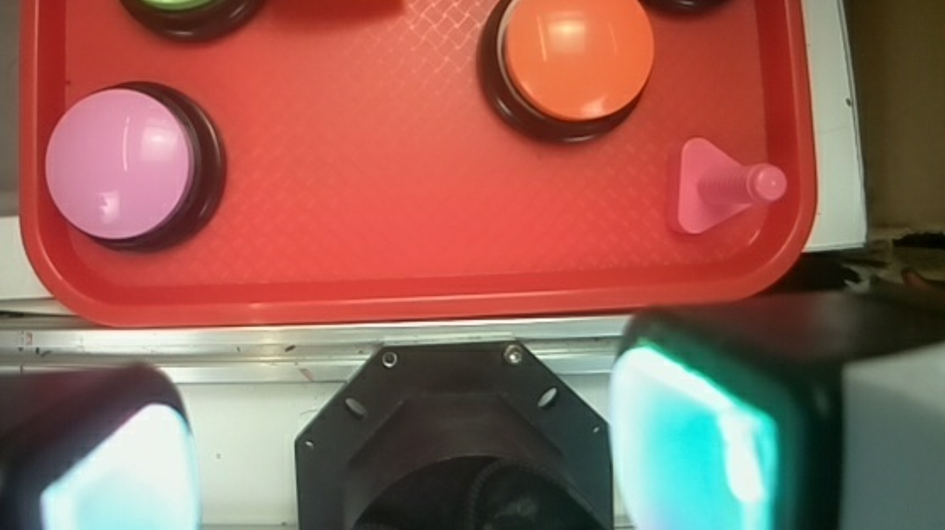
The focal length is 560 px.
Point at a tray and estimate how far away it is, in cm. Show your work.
Position in the image: (383, 198)
Edge pixels: (22, 55), (805, 55)
Apparent size = 805 − 22 = 783 px
True size ≈ 41.0 cm
Distance = focal length × true size ÷ apparent size = 560 × 41.0 ÷ 783 = 29.3 cm
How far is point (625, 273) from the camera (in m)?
0.29
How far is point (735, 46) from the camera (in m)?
0.30
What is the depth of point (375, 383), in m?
0.27
